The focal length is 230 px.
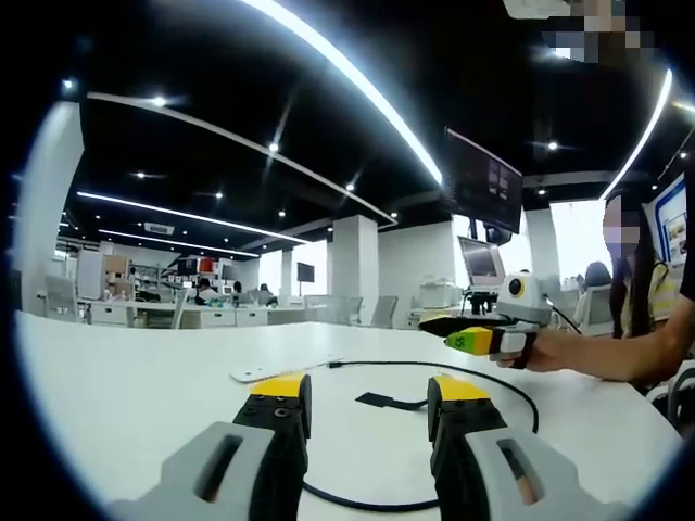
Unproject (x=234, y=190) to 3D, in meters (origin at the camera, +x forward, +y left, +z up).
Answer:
(3.456, 2.360, 1.391)

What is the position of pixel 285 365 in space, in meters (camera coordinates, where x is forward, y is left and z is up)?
(0.427, 0.168, -0.202)

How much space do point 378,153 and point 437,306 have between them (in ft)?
7.055

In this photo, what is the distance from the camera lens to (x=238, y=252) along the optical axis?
5854mm

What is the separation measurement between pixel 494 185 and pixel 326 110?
6.807 ft

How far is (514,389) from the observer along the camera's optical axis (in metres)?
0.251

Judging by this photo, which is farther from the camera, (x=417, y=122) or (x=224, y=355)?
(x=417, y=122)

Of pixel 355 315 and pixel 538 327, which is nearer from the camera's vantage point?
pixel 538 327

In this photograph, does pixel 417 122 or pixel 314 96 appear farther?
pixel 417 122

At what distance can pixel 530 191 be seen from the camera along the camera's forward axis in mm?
3378

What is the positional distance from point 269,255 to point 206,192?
9.538ft

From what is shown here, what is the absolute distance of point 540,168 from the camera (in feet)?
8.870

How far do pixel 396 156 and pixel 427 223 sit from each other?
89.48 inches

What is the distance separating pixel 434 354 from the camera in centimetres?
51.9

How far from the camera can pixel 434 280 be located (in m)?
2.299

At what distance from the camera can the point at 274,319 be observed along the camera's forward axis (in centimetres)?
243.4

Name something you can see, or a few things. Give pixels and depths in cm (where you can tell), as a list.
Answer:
- white desk (131, 380)
- black Velcro strap (378, 402): 27.8 cm
- thin black charging cable (510, 389)

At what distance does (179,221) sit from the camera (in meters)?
4.235
